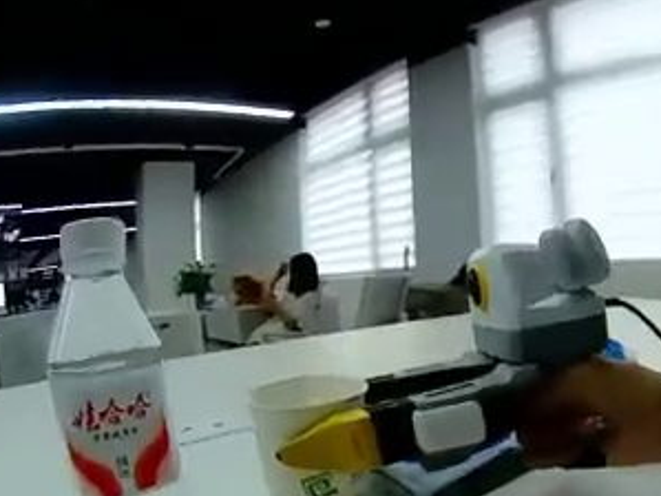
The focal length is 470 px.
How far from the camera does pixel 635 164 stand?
2.159m

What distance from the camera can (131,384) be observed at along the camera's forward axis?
0.565ft

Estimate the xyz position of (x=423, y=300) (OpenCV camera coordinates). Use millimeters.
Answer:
(618, 347, 3079)

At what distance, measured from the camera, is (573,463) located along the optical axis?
0.207 metres

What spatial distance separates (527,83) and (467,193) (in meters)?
0.896

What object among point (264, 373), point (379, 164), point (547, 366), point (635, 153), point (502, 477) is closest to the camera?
point (547, 366)

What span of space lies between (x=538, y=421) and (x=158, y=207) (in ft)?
19.294

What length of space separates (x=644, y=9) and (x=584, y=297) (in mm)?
2848

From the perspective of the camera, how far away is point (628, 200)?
7.206ft

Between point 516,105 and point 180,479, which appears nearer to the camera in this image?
point 180,479

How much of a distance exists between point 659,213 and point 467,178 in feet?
4.638

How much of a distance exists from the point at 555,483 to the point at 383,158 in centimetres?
394.7

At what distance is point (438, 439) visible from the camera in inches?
7.79

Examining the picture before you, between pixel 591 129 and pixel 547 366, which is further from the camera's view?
pixel 591 129

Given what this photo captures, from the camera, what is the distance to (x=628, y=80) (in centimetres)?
217.9

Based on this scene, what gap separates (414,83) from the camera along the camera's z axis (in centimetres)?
373.7

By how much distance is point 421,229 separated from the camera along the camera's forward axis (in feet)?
11.836

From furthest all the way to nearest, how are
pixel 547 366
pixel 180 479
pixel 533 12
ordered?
pixel 533 12 → pixel 547 366 → pixel 180 479

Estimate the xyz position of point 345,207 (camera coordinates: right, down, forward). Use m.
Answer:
(0.140, -0.390, 4.521)

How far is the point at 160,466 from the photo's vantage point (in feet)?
0.576

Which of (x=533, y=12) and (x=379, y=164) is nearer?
(x=533, y=12)

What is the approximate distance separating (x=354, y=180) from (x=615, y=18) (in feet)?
8.910

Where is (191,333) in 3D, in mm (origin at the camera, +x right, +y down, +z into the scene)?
(-950, 525, 3021)
